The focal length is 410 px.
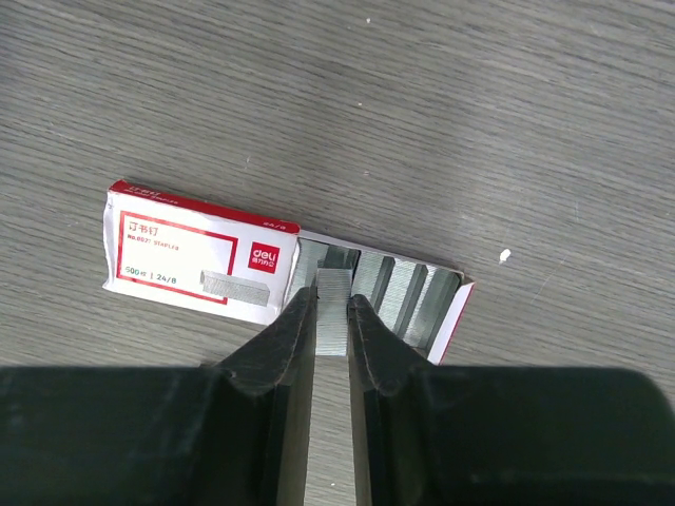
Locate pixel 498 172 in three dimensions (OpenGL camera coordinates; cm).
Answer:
(5.7, 2.9, -14.7)

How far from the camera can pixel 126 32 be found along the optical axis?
5.37 inches

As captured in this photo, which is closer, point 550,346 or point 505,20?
point 505,20

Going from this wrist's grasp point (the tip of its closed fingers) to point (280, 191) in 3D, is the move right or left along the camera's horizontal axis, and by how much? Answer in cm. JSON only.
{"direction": "left", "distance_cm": 1.9}

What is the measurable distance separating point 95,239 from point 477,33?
158 mm

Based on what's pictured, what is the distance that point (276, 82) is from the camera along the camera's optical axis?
0.140m

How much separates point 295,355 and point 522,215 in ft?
0.348

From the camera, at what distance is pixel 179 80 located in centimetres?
14.1

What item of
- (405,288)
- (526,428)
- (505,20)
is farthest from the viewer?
(405,288)

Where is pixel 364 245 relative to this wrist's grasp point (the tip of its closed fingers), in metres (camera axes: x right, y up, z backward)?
(0.012, 0.021, -0.008)

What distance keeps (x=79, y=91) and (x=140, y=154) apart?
0.094 feet

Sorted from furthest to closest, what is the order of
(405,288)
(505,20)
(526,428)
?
(405,288) > (505,20) > (526,428)

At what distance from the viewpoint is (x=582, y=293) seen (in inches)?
6.33

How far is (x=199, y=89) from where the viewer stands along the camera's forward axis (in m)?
0.142

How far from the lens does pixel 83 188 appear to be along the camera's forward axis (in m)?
0.154

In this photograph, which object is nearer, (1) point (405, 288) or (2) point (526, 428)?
(2) point (526, 428)

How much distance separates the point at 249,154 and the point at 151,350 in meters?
0.096

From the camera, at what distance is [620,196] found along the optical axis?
148 mm

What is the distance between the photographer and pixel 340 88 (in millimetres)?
140

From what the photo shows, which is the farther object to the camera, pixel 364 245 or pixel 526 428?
pixel 364 245

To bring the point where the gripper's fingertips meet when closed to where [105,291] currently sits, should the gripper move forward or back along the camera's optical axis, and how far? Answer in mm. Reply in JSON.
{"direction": "forward", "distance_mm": 19}

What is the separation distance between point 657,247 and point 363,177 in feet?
0.374

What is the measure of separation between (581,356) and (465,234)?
0.245 feet

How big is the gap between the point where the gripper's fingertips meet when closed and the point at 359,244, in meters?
0.024

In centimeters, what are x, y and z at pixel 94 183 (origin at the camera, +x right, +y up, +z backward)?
(-9.2, 2.6, -15.4)

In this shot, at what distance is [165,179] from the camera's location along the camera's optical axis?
5.99 inches

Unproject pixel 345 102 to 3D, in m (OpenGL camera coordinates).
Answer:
(0.002, 0.051, -0.141)
